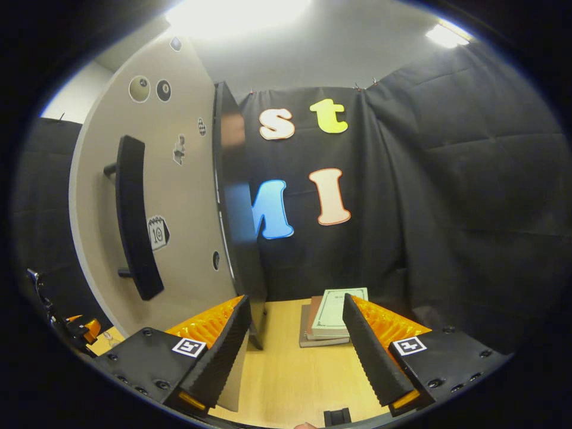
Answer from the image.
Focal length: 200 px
<question>Which is closer to the camera if you compare the spot at (422, 109) and the spot at (207, 157)?</question>
<answer>The spot at (207, 157)</answer>
<question>Which is the more faraway one, the spot at (406, 180) or the spot at (363, 147)?</question>
<answer>The spot at (363, 147)</answer>
<question>Guess how far the spot at (288, 170) is from the lens.</question>
<answer>854 mm</answer>
<question>Can you tell how far the spot at (370, 254) is from the camera?</question>
<answer>823 mm</answer>
<question>The spot at (389, 266) is how far from the camera?</question>
<answer>790 mm</answer>
<question>Give me the direct distance from the spot at (370, 254) to the spot at (422, 109).</question>
<answer>811 mm</answer>
